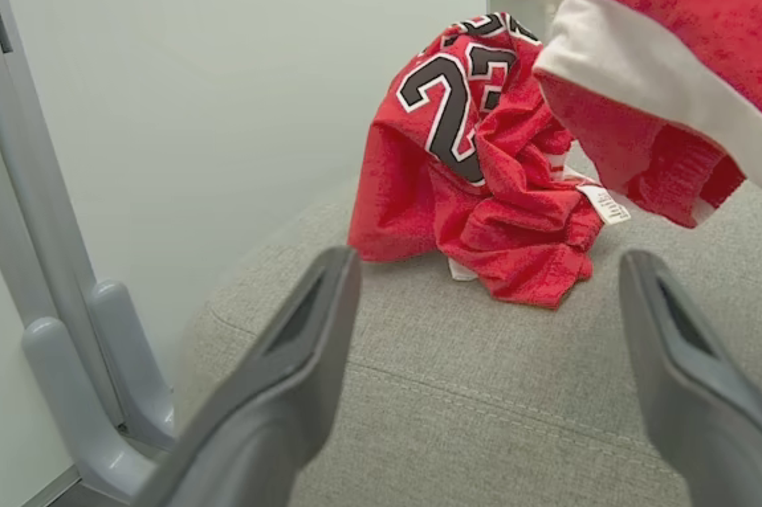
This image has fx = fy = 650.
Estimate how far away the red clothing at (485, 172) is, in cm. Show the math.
Physical size: about 14.6 cm
Edge pixels: (465, 267), (518, 23)
Size in the image = sqrt((518 - 465)^2 + (267 - 23)^2) = 250 px
Distance = focal length * physical size / size in the image = 650 * 14.6 / 250 = 38.0 cm
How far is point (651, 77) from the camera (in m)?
0.201
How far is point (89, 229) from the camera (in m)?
0.604
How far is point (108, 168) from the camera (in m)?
0.612
